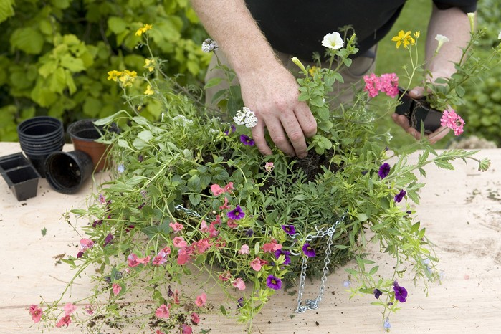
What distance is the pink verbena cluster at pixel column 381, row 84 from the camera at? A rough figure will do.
Approximately 1.4 meters.
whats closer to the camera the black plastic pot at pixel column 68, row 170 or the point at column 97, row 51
Going with the black plastic pot at pixel column 68, row 170.
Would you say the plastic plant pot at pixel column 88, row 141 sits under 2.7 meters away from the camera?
Yes
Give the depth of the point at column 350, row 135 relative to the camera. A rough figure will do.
The camera is 1.3 meters from the point at column 350, row 135.
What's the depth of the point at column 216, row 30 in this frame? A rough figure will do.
Estimated at 1.3 meters.
